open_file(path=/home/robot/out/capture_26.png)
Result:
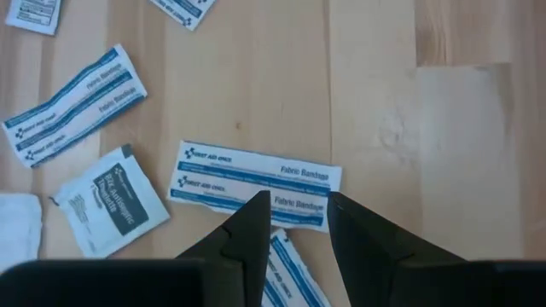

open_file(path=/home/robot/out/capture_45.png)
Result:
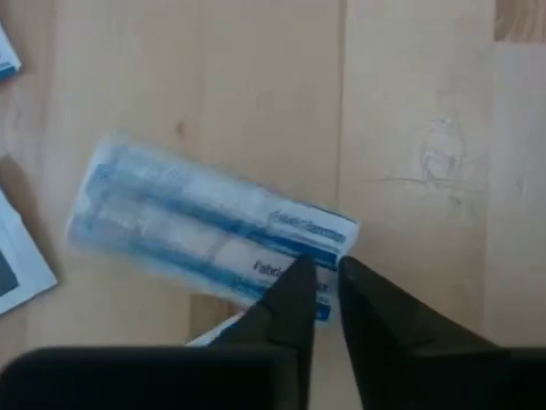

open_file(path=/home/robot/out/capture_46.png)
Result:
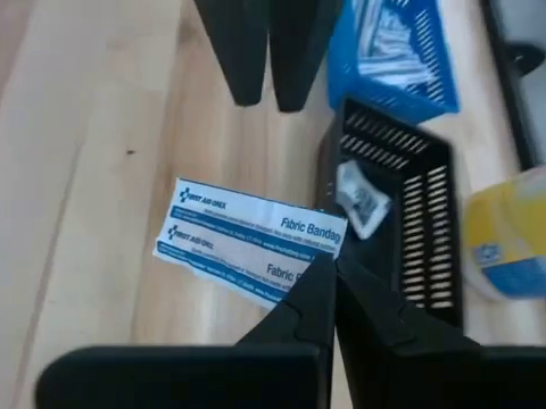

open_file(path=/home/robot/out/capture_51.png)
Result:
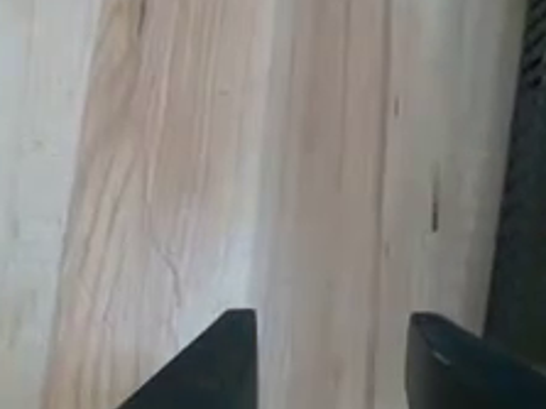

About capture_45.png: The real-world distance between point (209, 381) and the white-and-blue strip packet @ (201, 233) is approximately 7.8 centimeters.
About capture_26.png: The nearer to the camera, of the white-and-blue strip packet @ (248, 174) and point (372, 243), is point (372, 243).
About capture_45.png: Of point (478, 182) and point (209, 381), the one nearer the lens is point (209, 381).
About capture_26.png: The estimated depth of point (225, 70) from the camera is 15.3 centimeters.
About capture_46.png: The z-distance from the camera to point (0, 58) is 22.9 centimeters.
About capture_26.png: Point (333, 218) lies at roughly 9.6 centimeters from the camera.
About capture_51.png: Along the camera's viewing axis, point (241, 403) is 8.2 centimeters out.
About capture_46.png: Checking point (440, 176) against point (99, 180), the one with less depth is point (99, 180).
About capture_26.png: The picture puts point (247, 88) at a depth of 15.0 centimeters.
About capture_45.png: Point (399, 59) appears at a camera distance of 10.6 centimeters.
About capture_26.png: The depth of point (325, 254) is 13.6 centimeters.
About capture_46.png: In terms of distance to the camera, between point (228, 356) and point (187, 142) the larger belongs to point (187, 142).
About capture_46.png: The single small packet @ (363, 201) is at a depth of 29.5 centimeters.
